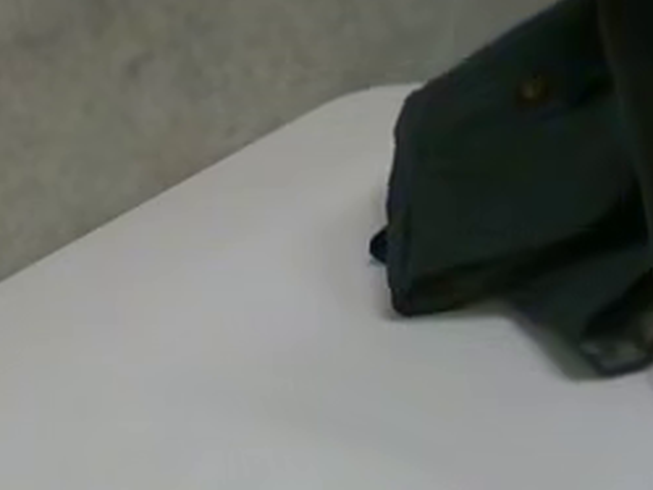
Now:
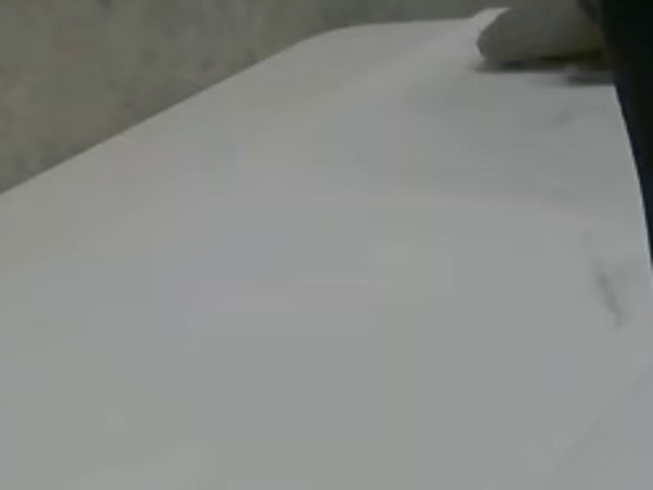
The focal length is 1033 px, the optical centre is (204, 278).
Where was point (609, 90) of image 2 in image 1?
hidden
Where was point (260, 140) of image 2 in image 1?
[289, 209]
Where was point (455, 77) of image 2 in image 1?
hidden
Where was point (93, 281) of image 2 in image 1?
[129, 359]
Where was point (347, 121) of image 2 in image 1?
[375, 190]
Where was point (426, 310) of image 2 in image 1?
[464, 393]
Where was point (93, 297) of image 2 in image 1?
[130, 376]
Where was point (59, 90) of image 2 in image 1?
[88, 160]
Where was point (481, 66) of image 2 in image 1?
hidden
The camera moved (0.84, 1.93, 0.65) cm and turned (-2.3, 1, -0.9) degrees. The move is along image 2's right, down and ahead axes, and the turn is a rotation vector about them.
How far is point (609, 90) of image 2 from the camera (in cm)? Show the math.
Match in image 1: hidden, so can't triangulate
Depth by eye ≈ 60.4 cm
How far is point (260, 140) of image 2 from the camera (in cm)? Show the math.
Match in image 1: (289, 209)
Lens distortion: small
With the camera's turn undone = (289, 209) rotated by (2.3, -1, 0.9) degrees = (273, 169)
Parallax in y = 169 - 140 = 29 px
Pixels from centre = 169 - 278 = -109 px
Depth = (focal length * move down - pixels from centre * move ahead) / parallax = (1033 * 1.93 - (-109) * 0.65) / 29 = (1993.69 - (-70.85)) / 29 = 2064.54 / 29 = 71.2 cm
